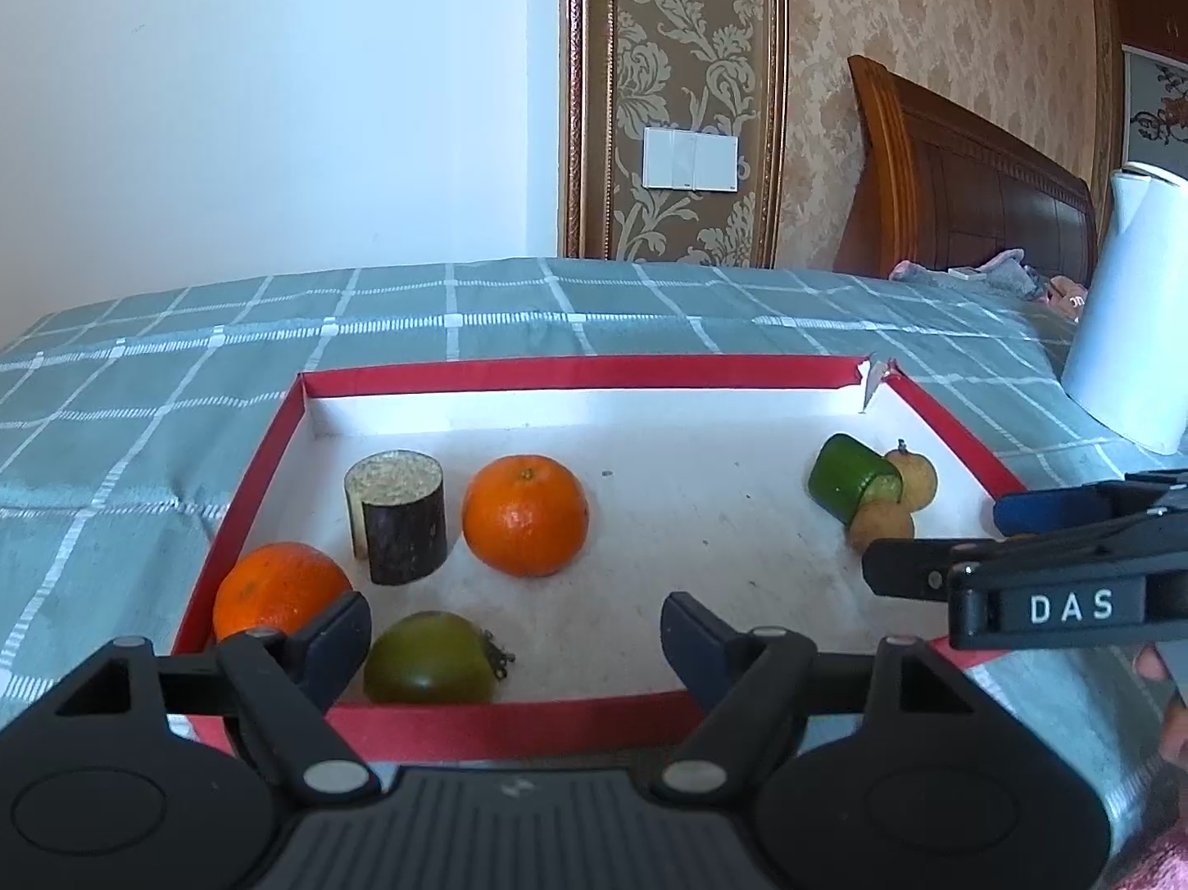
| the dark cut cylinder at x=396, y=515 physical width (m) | 0.032 |
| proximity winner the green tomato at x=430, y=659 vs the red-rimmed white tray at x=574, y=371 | green tomato |
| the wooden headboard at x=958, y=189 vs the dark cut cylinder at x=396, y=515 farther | wooden headboard |
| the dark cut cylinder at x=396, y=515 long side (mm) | 48 |
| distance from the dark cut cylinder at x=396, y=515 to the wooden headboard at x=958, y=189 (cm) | 139.7 |
